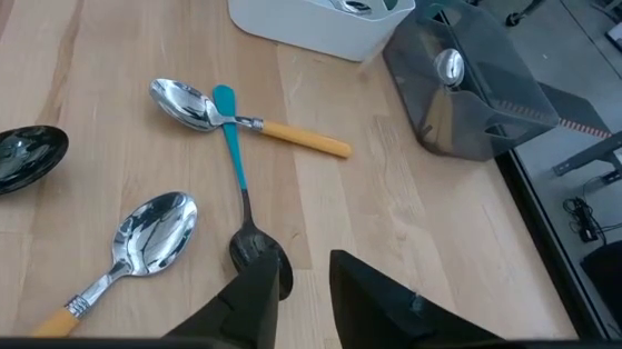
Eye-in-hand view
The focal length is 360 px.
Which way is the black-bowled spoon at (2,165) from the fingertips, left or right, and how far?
Left 16.4 centimetres
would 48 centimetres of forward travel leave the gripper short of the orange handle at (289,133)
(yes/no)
No
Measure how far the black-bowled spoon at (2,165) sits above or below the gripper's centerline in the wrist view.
Up 0.3 centimetres
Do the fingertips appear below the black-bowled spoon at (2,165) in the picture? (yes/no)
Yes
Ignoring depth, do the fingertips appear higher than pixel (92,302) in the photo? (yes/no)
Yes
